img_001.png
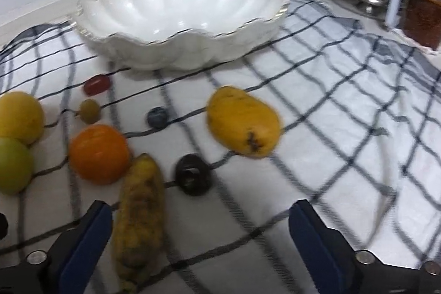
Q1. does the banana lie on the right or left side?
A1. left

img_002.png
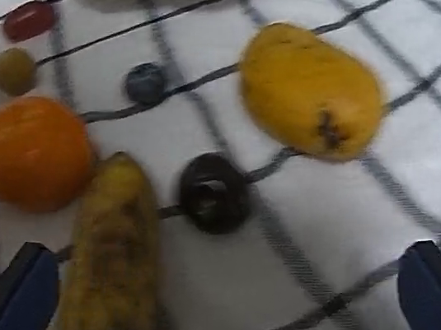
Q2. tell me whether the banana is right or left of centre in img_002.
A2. left

